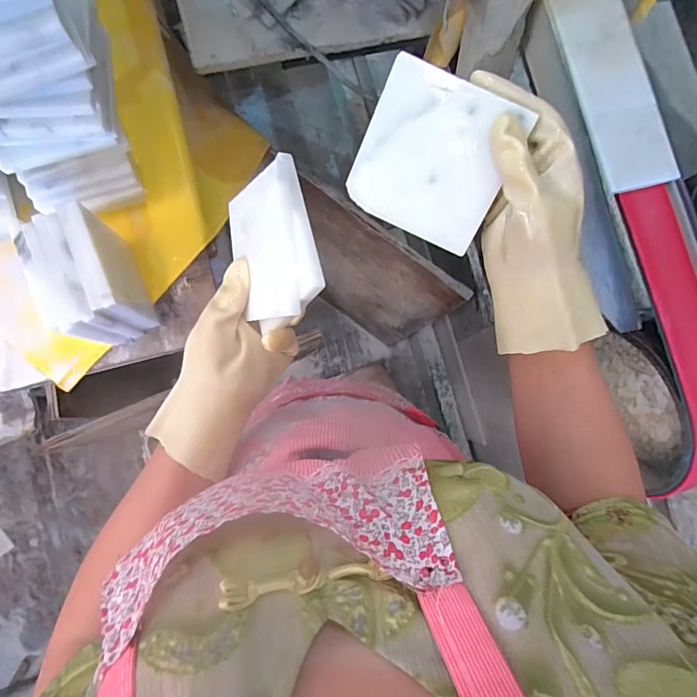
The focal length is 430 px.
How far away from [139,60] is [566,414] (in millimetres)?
578

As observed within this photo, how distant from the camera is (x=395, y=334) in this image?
1.097m

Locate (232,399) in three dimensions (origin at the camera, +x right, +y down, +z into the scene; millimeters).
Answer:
(-90, 40, 333)

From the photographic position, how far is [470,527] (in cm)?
19.7

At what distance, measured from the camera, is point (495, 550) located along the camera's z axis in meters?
0.188

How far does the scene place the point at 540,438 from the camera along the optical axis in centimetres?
31.5

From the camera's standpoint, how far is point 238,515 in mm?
188

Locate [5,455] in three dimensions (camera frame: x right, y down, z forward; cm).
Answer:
(-91.3, 28.6, 113.4)

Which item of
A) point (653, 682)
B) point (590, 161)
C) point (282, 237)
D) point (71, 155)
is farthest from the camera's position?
point (590, 161)

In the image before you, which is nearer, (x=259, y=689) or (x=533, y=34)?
(x=259, y=689)

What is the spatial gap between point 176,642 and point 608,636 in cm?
16.9

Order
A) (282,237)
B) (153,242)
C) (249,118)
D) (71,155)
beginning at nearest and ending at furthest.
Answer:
(282,237), (71,155), (153,242), (249,118)

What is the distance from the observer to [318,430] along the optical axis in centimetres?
36.2

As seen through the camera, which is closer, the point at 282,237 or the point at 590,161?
the point at 282,237

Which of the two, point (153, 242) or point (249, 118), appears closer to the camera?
point (153, 242)

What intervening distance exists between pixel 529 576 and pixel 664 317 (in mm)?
501

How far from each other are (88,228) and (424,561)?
37.7 cm

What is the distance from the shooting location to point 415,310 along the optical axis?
33.92 inches

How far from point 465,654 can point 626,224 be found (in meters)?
0.575

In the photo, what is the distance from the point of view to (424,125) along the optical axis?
288 mm

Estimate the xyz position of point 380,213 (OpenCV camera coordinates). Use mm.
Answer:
(24, -100, 315)

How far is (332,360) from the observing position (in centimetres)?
126.5

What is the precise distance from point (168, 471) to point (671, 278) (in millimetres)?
620
